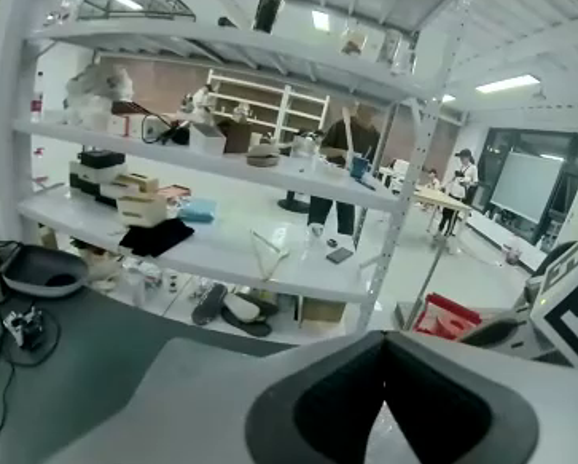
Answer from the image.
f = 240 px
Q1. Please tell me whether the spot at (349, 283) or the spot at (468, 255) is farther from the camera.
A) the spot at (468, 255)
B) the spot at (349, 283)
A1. A) the spot at (468, 255)

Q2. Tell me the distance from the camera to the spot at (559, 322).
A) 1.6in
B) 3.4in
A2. B) 3.4in

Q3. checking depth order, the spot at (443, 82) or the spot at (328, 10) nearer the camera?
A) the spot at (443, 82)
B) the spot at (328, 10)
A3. A) the spot at (443, 82)

